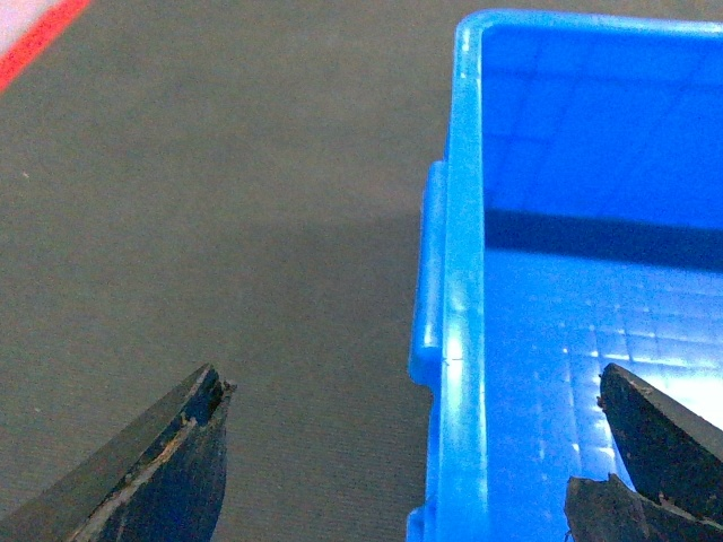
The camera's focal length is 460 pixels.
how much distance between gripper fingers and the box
about 30.8 centimeters
